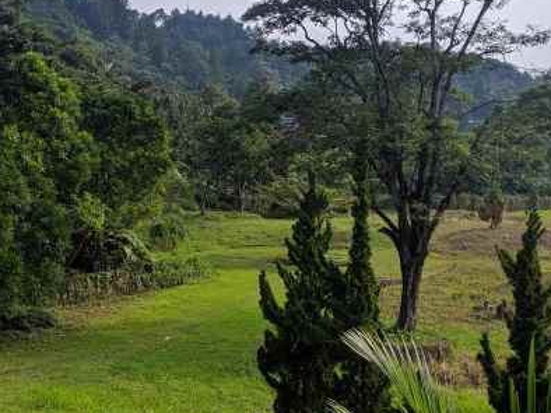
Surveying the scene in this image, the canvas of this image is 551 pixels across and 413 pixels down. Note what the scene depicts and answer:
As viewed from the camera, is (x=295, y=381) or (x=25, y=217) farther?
(x=25, y=217)

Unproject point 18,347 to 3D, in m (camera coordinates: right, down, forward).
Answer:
(-5.45, 3.00, 14.08)

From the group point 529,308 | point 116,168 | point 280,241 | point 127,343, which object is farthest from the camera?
point 280,241

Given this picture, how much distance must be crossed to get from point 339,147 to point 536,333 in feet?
29.7

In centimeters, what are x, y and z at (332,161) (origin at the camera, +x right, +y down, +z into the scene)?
(115, -93, 1444)

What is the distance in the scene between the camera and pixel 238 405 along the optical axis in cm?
1061

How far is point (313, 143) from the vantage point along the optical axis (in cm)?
1489

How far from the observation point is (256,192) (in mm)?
44801

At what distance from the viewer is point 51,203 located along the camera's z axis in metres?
14.8

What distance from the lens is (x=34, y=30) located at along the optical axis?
1832cm

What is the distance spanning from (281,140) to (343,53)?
8.15ft

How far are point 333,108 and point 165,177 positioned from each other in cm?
741

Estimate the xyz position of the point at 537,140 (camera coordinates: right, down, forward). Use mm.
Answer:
(5506, -1400, 15201)

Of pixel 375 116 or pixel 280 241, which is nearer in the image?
pixel 375 116

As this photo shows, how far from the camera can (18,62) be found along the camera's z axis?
16.4 metres

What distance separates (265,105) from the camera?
15749 mm

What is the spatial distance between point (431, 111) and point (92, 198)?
848 centimetres

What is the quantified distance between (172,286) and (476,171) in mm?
10495

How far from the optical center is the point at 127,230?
867 inches

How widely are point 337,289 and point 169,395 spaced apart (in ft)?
16.4

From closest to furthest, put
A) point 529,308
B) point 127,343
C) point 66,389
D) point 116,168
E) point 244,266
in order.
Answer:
point 529,308 → point 66,389 → point 127,343 → point 116,168 → point 244,266

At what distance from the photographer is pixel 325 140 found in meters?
14.8
